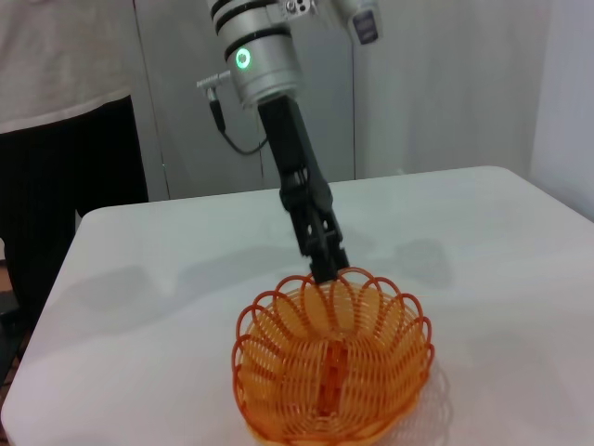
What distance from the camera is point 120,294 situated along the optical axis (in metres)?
0.442

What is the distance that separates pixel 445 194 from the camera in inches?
23.92

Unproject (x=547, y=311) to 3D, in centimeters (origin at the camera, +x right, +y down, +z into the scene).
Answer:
(17.8, 6.4, 41.4)

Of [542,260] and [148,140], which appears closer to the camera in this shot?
[542,260]

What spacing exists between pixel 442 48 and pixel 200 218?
530 mm

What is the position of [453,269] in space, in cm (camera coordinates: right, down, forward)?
(12.4, 3.8, 46.8)

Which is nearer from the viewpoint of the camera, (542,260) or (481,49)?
(542,260)

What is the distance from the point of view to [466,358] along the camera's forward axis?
1.208 feet

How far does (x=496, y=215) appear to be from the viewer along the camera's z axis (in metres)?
0.561

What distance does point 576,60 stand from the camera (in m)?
0.603

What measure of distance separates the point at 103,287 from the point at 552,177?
0.509 m

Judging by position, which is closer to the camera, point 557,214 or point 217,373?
point 217,373

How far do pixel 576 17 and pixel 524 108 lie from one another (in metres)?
0.134

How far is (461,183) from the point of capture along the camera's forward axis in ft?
2.082

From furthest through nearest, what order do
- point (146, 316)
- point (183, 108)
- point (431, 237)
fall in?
point (183, 108) > point (431, 237) > point (146, 316)

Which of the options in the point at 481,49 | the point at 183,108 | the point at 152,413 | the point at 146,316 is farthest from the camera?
the point at 183,108

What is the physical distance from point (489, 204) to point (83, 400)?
425 mm

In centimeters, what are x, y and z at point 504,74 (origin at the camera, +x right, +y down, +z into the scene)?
(26.2, -19.5, 73.9)

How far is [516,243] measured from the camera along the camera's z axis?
50.7cm

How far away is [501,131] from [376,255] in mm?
375

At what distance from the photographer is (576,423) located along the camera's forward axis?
0.318 m

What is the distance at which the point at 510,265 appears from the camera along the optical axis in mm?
473

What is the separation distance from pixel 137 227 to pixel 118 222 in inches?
0.95
